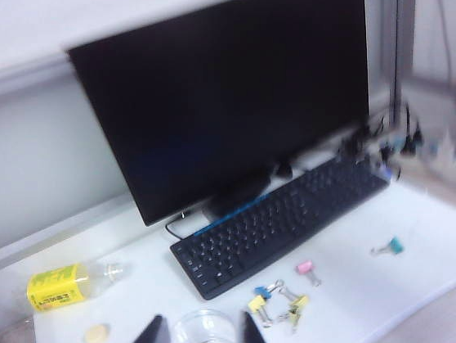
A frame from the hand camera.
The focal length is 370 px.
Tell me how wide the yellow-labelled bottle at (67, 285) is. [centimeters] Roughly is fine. roughly 6 cm
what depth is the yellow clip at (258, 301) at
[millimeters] roughly 581 mm
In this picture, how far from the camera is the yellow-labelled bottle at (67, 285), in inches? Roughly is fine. roughly 25 in
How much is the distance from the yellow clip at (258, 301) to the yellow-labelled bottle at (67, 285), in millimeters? roughly 324 mm
